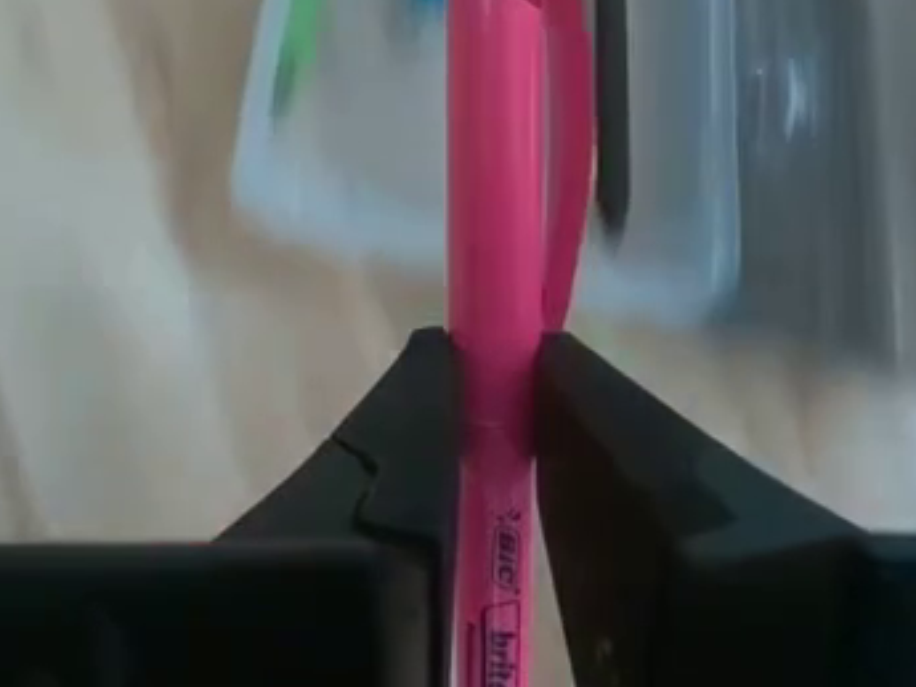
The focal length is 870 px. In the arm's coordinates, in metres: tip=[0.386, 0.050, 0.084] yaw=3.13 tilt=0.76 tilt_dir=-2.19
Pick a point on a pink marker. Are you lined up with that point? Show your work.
Pink marker: at (495, 133)
Where the gripper would land if lowered vertically: (241, 392)
Gap right in the picture: about -0.010 m (as if seen from straight overhead; perspective puts the point's pixel right of the landing spot)
Gap up in the picture: about 0.023 m
Picture right, in the arm's axes = (cos(yaw), sin(yaw)) = (cos(3.13), sin(3.13)) = (-1.000, 0.012)
Picture up, in the arm's axes = (-sin(yaw), cos(yaw)) = (-0.012, -1.000)
Move = gap right * picture right + gap up * picture up = -0.010 * (-1.000, 0.012) + 0.023 * (-0.012, -1.000) = (0.010, -0.023) m
Goal = tip + move = (0.386, 0.050) + (0.010, -0.023) = (0.396, 0.027) m
Length of the move = sqrt(0.010^2 + (-0.023)^2) = 0.025 m
Lined up (within 0.02 m)? 0.025 >= 0.02, so no
